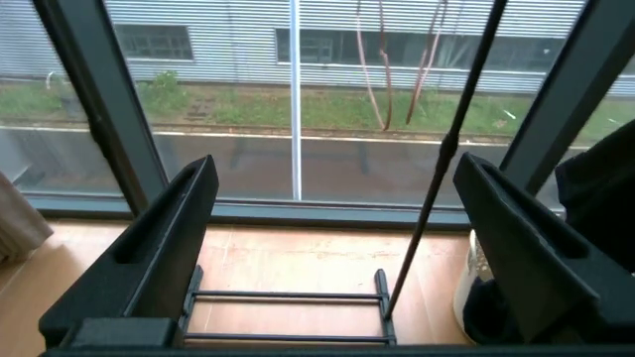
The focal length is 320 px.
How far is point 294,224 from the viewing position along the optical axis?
1097 millimetres
